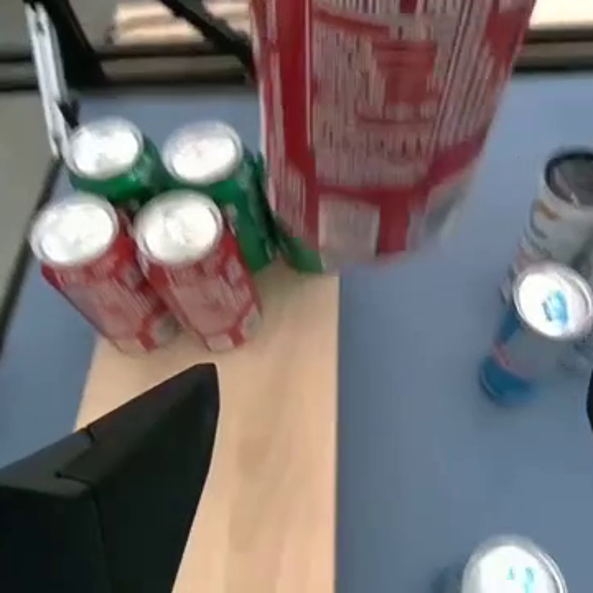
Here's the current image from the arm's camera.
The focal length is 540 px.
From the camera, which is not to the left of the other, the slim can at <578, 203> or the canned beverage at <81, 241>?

The slim can.

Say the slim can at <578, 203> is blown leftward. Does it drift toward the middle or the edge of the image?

The middle.

